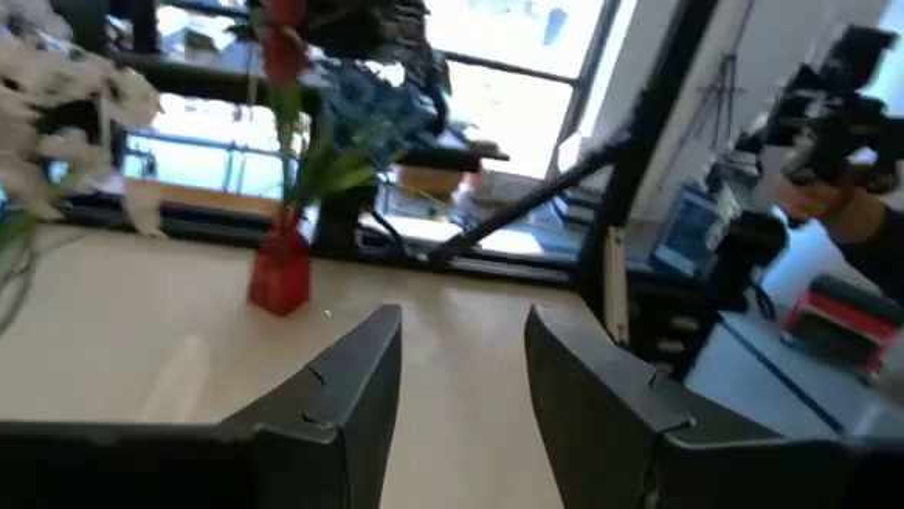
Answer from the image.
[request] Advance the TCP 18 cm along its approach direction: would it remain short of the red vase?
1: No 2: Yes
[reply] 2
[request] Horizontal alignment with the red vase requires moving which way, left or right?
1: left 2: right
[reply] 1
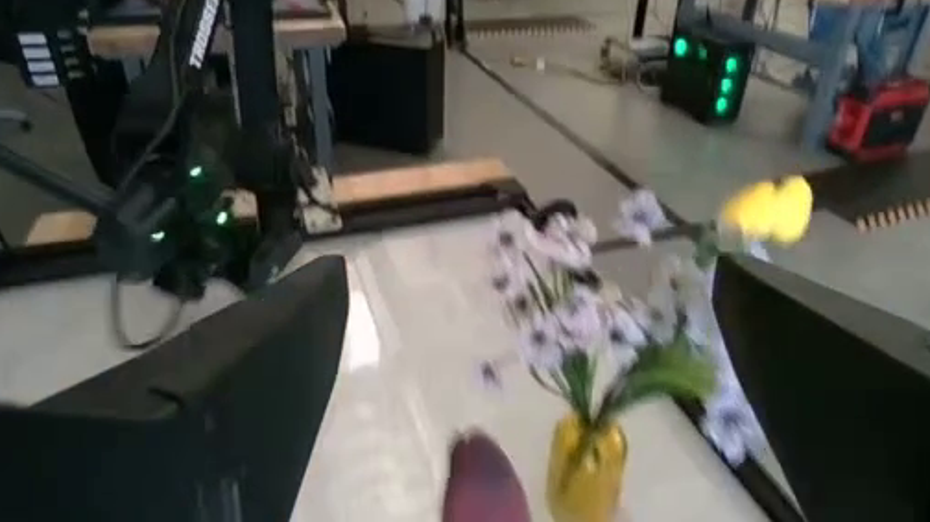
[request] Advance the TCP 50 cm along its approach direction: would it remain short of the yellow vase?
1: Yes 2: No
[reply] 2
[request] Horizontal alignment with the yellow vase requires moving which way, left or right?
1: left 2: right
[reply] 2
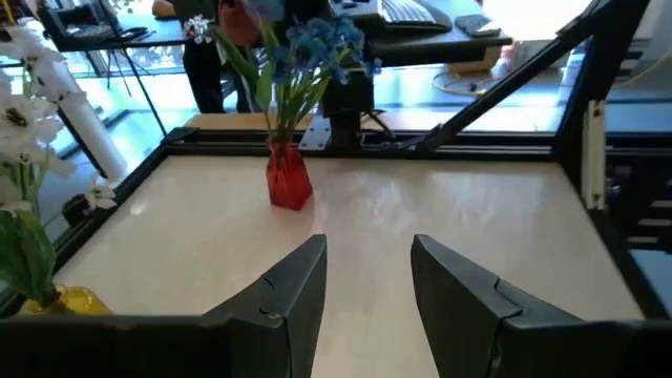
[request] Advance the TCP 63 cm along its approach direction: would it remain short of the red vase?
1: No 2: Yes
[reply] 1
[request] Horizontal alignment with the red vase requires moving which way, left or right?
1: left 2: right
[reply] 1
